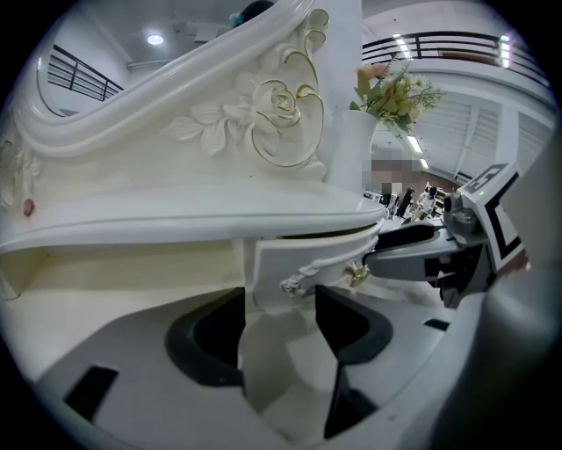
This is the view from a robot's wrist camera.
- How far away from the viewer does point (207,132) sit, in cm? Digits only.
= 12.4
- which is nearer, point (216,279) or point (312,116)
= point (216,279)
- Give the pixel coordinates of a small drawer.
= (307,259)
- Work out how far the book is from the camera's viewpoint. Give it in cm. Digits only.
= Not in the image.
